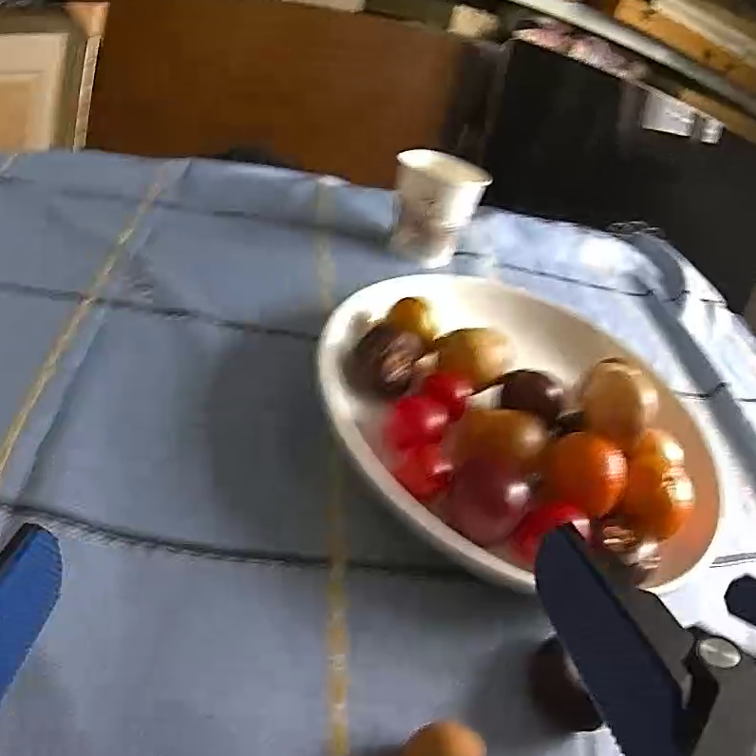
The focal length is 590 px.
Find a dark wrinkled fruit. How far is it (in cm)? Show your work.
Location: (381, 366)
Opposite edges: (372, 392), (397, 328)
Size in pixels = √((397 - 372)² + (392 - 328)²) = 69 px
True size ≈ 3.8 cm
Distance from the camera = focal length × true size / size in pixels = 590 × 3.8 / 69 = 32.5 cm
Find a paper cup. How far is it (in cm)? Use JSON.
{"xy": [439, 190], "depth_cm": 44.1}
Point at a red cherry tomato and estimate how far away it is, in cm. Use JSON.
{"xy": [412, 422], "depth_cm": 27.8}
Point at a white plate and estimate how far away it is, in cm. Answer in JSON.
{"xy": [550, 340], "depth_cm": 39.6}
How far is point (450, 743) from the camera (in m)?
0.163
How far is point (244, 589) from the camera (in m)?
0.226
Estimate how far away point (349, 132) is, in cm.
122.5
